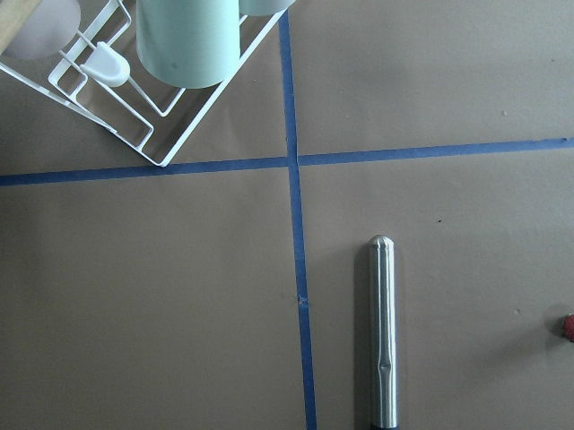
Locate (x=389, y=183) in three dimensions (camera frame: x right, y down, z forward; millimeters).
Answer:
(97, -33, 397)

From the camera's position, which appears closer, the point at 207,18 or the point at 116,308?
the point at 207,18

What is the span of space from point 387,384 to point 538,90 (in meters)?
0.314

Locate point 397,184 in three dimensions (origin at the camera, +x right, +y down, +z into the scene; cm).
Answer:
(10.5, -3.2, 39.8)

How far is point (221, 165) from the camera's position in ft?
1.291

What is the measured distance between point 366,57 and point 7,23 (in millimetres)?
290

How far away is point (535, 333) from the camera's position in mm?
400

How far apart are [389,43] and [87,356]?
41.1 centimetres

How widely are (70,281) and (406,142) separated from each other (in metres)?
0.343

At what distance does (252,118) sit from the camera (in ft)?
1.294

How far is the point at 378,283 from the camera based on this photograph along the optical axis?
0.381 meters

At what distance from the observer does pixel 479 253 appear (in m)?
0.399

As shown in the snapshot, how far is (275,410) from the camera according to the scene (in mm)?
393

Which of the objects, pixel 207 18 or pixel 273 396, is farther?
pixel 273 396

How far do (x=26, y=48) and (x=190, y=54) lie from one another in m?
0.123

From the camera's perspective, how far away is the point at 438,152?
0.399 metres

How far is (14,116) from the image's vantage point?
389mm

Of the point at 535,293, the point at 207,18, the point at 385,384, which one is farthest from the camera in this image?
the point at 535,293

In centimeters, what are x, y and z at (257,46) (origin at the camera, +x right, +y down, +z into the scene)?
(-2.8, -16.2, 39.5)

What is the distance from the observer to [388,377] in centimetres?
37.5

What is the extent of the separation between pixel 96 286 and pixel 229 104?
0.211 m

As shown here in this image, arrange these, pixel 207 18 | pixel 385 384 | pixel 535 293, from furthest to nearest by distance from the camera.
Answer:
1. pixel 535 293
2. pixel 385 384
3. pixel 207 18

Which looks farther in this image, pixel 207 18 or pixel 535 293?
pixel 535 293
